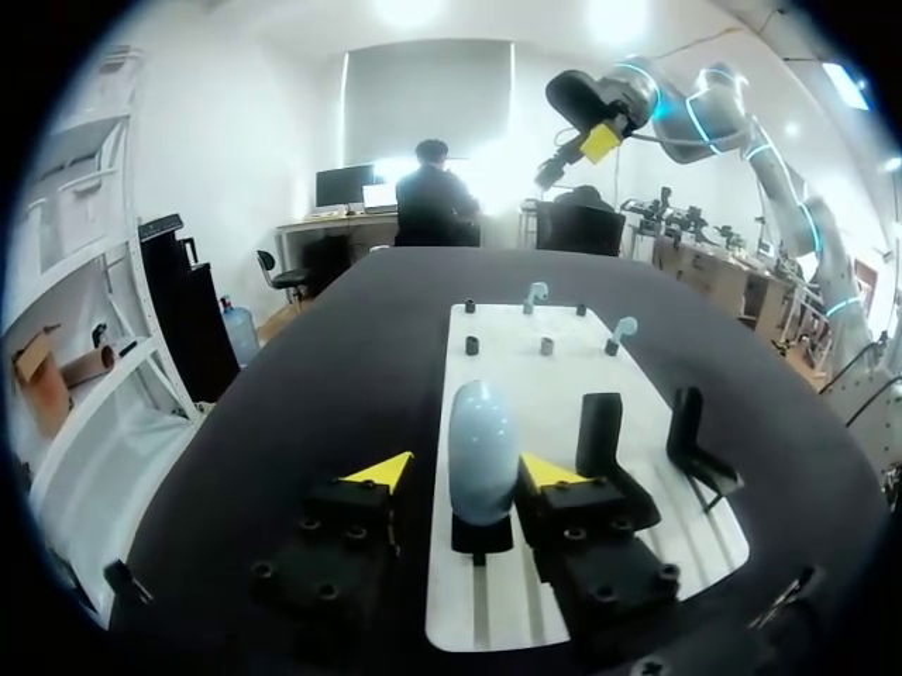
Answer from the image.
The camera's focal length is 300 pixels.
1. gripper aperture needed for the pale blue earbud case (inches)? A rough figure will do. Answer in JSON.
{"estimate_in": 1}
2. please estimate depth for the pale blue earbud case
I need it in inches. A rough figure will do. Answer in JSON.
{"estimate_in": 3}
